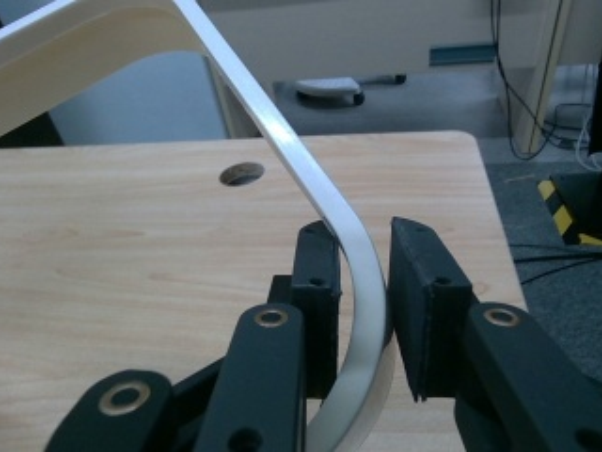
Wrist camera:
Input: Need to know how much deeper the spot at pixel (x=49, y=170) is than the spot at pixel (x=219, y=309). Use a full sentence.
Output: Subtracting the depth of the spot at pixel (x=219, y=309) from that of the spot at pixel (x=49, y=170) gives 9.1 inches.
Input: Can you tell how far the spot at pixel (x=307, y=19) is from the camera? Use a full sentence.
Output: The depth at the spot at pixel (x=307, y=19) is 53.3 inches.
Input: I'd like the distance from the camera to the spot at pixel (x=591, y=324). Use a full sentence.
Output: Seen from the camera, the spot at pixel (x=591, y=324) lies at a depth of 35.8 inches.
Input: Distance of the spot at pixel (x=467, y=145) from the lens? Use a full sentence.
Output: The spot at pixel (x=467, y=145) sits 16.6 inches from the camera.
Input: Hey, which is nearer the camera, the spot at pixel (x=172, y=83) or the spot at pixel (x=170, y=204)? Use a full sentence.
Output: Of the spot at pixel (x=170, y=204) and the spot at pixel (x=172, y=83), the one nearer the lens is the spot at pixel (x=170, y=204).
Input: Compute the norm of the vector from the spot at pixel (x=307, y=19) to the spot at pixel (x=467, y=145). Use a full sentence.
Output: The actual distance between the spot at pixel (x=307, y=19) and the spot at pixel (x=467, y=145) is close to 44.1 inches.
